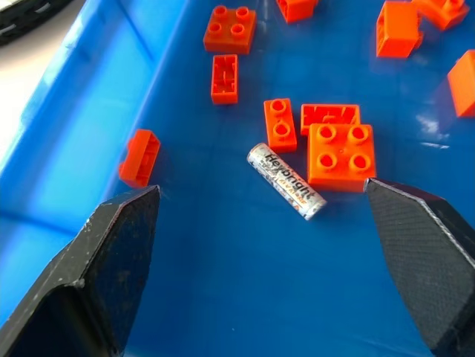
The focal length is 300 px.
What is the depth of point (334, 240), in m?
0.144
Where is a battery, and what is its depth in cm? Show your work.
Location: (287, 181)
Edge pixels: (253, 147), (317, 211)
Size in the image = √((317 - 253)² + (211 - 147)²) = 91 px
Physical size ≈ 4.6 cm
Depth = focal length · physical size / size in the image = 300 · 4.6 / 91 = 15.2 cm
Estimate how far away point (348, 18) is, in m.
0.195
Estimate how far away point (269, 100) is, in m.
0.178
